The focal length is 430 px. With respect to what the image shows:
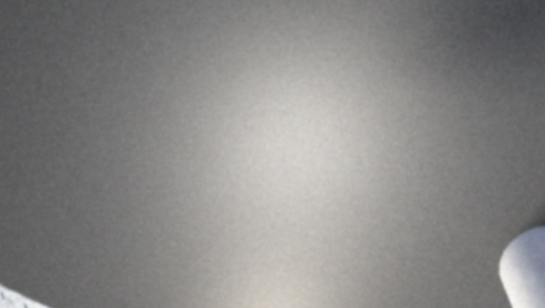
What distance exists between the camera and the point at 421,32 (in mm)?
280

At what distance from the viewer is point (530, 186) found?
0.287 m

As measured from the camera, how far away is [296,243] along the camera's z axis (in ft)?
1.154

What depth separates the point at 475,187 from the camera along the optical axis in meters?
0.299

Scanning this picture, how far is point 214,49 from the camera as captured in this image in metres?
0.323

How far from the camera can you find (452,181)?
0.303 m

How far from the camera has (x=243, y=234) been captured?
36.2cm

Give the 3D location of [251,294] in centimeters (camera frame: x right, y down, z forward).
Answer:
(-2.3, 12.5, 37.9)

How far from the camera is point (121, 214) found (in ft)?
1.284

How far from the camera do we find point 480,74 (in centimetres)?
27.6
